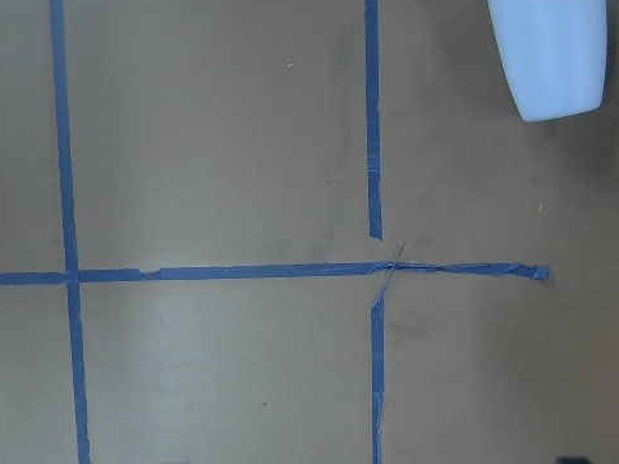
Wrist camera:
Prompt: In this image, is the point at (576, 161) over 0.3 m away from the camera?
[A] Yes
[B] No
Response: A

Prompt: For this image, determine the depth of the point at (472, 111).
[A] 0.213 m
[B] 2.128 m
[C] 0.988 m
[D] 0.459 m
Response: D

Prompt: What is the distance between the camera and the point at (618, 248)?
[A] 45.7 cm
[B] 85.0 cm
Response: A

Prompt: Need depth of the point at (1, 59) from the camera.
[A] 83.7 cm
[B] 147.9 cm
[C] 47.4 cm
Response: C

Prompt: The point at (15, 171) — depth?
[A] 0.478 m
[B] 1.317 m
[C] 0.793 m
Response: A

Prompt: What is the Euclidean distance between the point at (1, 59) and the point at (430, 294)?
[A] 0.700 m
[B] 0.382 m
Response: B

